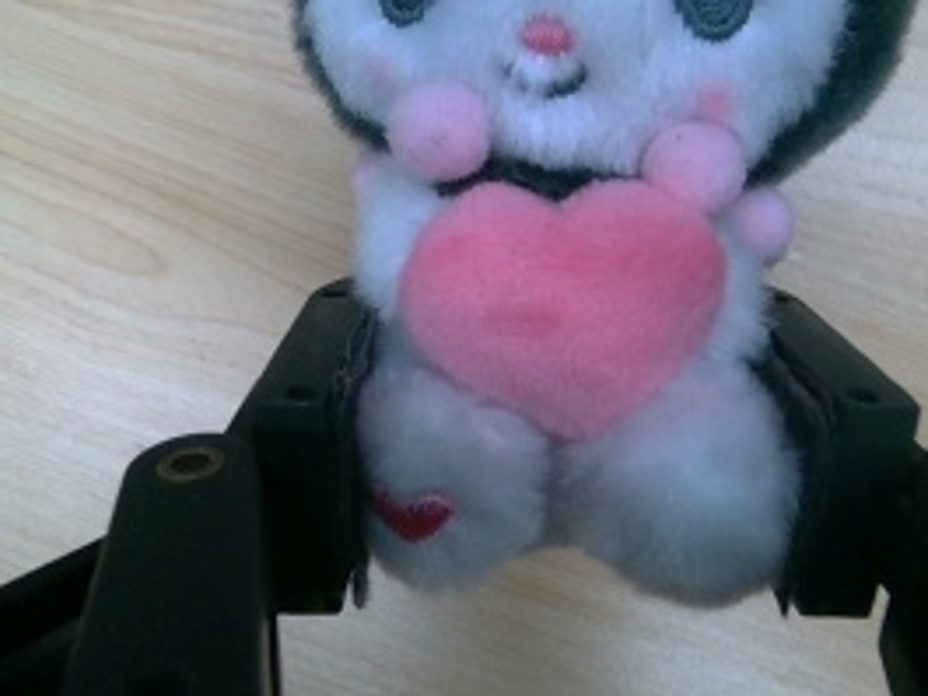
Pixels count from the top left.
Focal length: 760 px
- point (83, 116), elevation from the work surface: 0.0 cm
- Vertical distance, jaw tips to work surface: 5.5 cm
